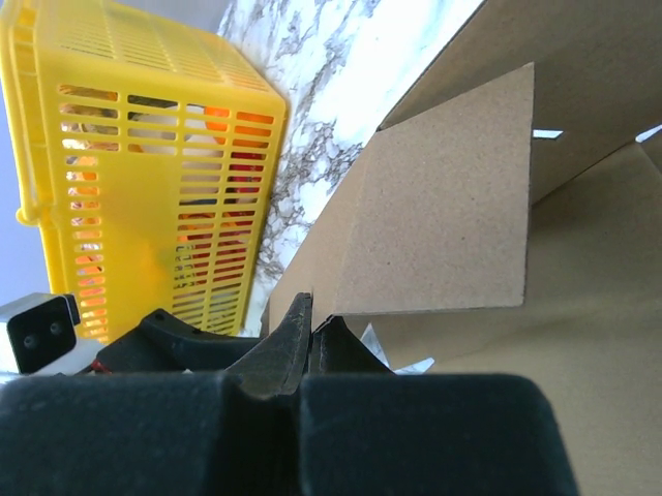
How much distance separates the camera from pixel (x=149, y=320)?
about 30 centimetres
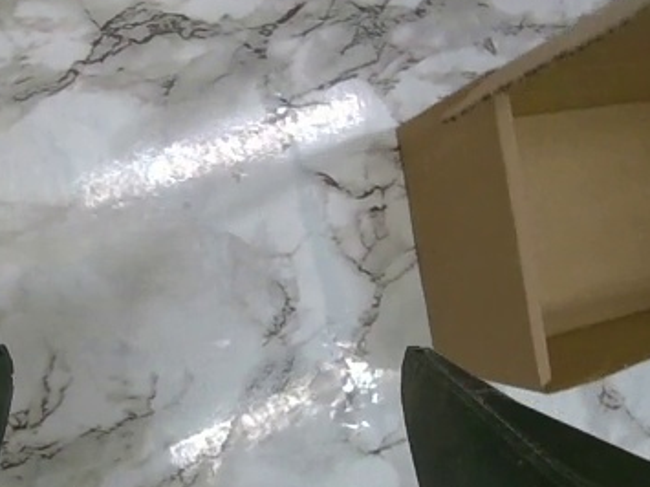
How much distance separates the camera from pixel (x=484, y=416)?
about 11 centimetres
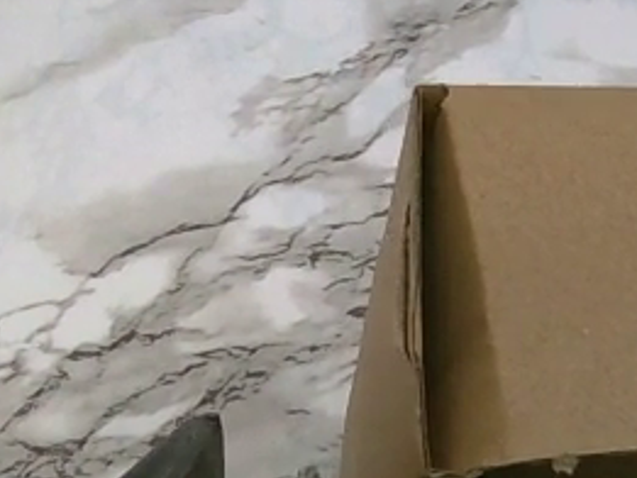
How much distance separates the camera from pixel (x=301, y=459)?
about 20 centimetres
